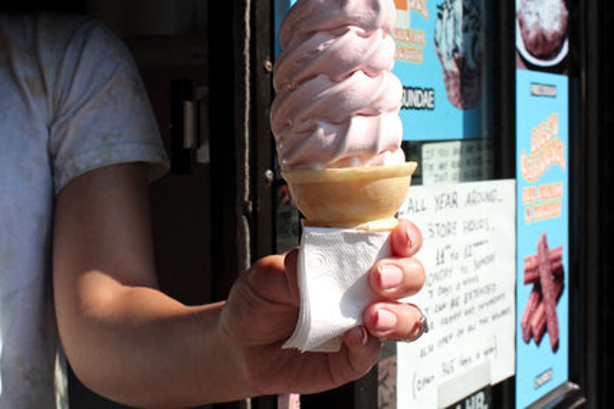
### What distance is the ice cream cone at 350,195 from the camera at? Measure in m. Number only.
0.564

